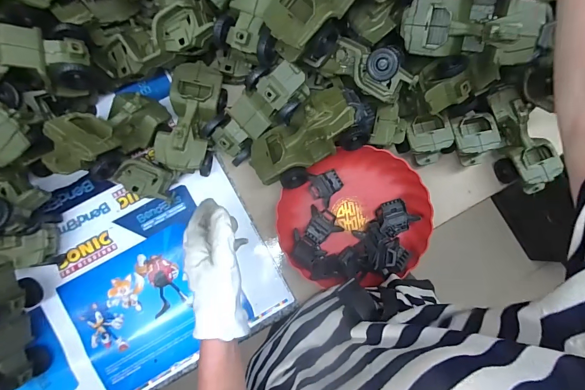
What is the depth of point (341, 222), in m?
0.547
